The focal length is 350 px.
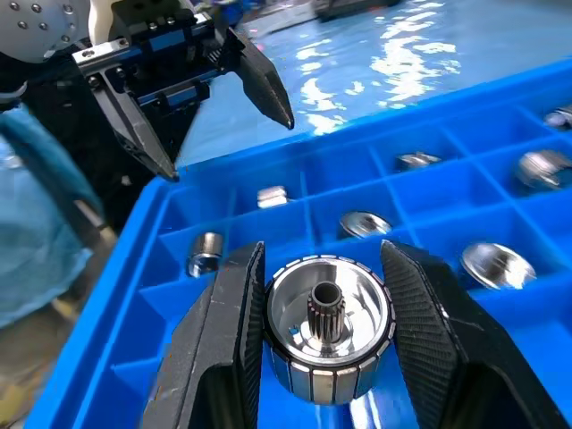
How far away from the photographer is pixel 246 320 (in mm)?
70

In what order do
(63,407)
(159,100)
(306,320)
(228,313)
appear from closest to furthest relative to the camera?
1. (228,313)
2. (306,320)
3. (63,407)
4. (159,100)

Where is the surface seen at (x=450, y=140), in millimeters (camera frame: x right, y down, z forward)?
(119, -53, 243)

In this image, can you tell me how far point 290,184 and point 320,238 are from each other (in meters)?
0.054

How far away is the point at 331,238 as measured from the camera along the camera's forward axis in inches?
9.21

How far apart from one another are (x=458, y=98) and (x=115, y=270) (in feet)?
0.811

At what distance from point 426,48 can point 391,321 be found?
530 millimetres

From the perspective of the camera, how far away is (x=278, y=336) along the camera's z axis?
86 millimetres

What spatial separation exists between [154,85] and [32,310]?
2.444ft

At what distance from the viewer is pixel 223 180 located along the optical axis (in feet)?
0.861

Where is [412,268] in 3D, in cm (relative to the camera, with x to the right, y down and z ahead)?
(3.2, 1.2, 8.3)

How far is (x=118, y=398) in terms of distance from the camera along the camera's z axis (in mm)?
164

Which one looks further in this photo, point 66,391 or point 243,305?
point 66,391

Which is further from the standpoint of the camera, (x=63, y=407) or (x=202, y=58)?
(x=202, y=58)

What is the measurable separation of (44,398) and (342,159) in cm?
21.7

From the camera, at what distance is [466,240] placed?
0.195 m

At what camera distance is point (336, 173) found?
0.860 ft

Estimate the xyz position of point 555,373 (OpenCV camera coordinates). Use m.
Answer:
(0.115, 0.065, 0.145)

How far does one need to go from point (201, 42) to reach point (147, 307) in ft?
0.507

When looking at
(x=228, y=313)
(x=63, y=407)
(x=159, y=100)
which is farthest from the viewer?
(x=159, y=100)

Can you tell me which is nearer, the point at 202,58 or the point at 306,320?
the point at 306,320

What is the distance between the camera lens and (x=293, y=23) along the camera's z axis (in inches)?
34.74

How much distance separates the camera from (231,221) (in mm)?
239
